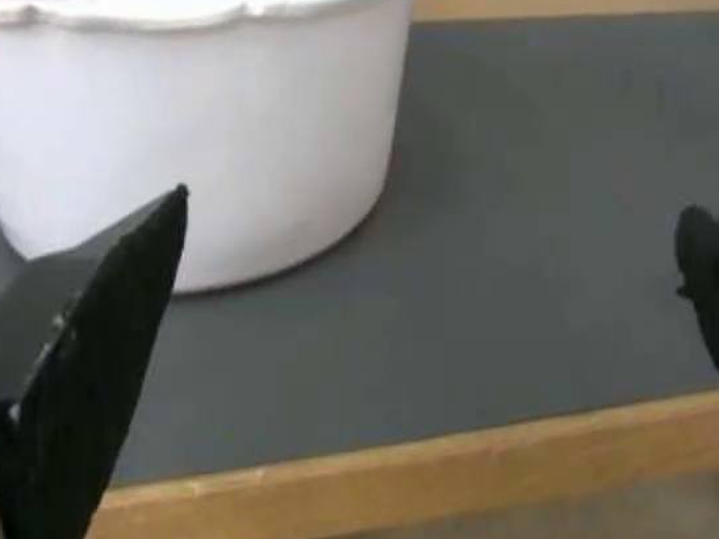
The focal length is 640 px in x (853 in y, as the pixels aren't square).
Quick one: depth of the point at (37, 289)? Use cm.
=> 9.8 cm.
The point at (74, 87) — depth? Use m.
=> 0.227 m.
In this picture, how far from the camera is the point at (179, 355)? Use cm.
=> 24.5 cm.
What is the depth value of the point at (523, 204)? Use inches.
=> 12.9 in.
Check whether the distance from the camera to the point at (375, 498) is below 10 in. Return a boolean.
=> True
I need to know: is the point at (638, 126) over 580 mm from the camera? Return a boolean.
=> False
